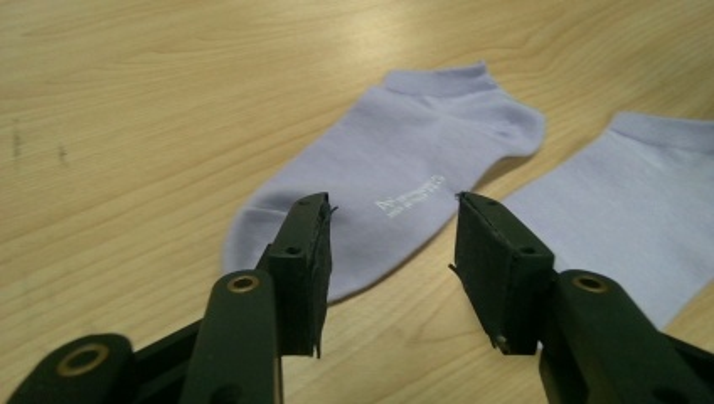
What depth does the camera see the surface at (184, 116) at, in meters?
Approximately 0.209 meters
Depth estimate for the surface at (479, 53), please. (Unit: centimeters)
Approximately 24.8 centimeters
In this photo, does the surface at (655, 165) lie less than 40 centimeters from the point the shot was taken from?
Yes
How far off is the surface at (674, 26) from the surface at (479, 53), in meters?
Approximately 0.157 meters
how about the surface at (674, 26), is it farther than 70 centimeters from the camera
No
